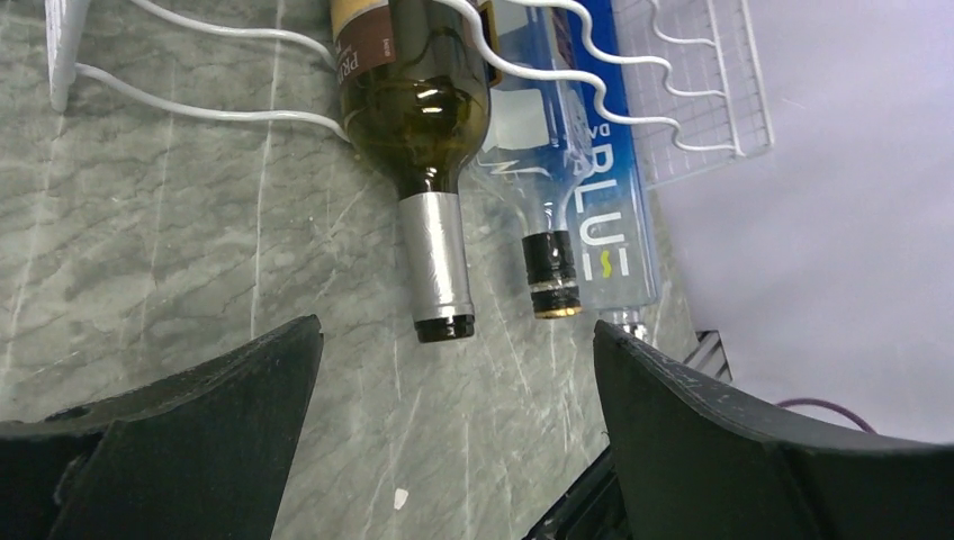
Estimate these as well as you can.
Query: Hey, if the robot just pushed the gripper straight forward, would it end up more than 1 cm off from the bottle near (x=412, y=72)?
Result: yep
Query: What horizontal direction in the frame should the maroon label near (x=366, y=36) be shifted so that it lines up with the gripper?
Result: right
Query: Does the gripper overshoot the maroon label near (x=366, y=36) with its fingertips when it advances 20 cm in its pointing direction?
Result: yep
